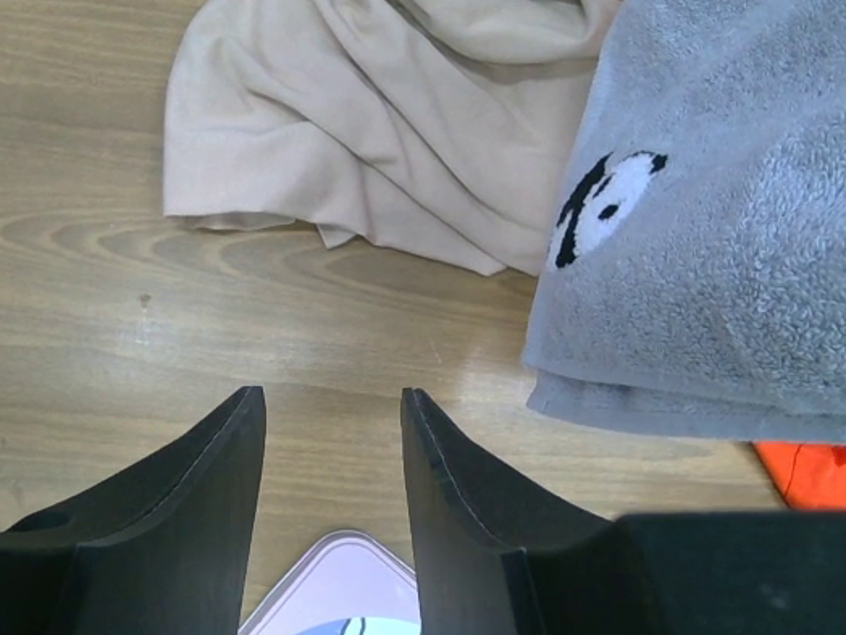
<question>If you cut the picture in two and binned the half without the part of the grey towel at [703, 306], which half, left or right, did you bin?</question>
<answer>left</answer>
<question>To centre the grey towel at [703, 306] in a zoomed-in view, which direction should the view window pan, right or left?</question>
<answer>right</answer>
